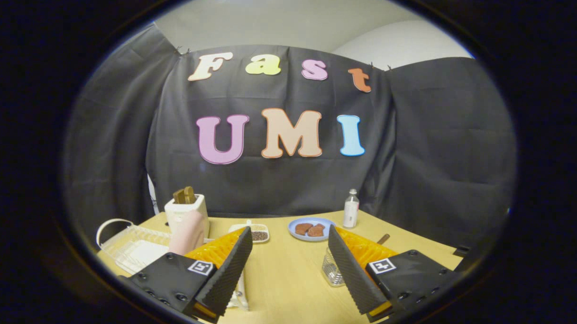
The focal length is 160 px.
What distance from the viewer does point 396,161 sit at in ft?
3.41

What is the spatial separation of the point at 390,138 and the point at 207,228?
136.8cm

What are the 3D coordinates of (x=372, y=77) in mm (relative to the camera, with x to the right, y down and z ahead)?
(745, -893, 1044)

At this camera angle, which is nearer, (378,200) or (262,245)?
(262,245)

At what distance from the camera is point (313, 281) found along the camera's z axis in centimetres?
27.9

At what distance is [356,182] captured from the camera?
98.8cm

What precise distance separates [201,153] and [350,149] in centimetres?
95.9

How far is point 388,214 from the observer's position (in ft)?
3.42

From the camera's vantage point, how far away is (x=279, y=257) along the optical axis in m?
0.40

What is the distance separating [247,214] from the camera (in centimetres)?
88.4

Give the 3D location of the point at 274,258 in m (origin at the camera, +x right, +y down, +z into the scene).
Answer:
(-0.049, 0.350, 0.399)

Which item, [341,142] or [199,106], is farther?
[341,142]

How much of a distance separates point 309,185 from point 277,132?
16.65 inches

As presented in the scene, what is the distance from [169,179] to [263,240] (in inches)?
29.16

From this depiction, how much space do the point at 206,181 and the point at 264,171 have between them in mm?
356

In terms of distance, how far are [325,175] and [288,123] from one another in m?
0.44

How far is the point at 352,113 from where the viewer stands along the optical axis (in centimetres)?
102.0

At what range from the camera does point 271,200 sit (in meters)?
0.92

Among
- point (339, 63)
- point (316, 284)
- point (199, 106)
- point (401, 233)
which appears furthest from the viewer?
point (339, 63)

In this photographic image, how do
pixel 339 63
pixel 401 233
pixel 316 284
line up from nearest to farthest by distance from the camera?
pixel 316 284 < pixel 401 233 < pixel 339 63

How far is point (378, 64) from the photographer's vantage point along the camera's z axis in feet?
3.50

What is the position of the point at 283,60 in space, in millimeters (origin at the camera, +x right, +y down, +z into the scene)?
(-44, -858, 902)

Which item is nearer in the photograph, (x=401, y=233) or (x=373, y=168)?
(x=401, y=233)
